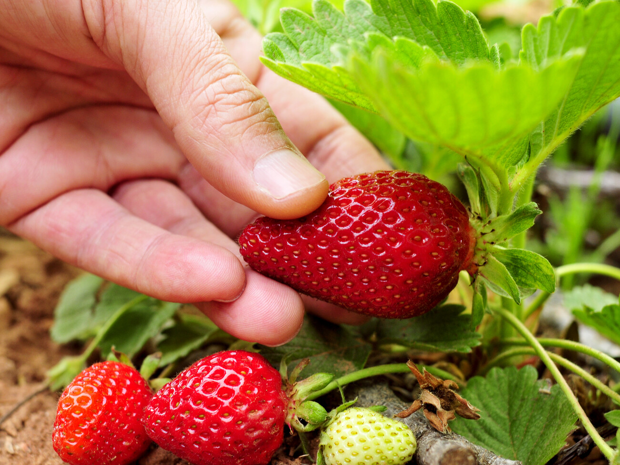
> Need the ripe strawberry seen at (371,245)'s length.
2.1 inches
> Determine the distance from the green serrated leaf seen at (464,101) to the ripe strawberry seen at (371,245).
1.7 inches
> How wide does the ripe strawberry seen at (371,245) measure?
1.3 inches
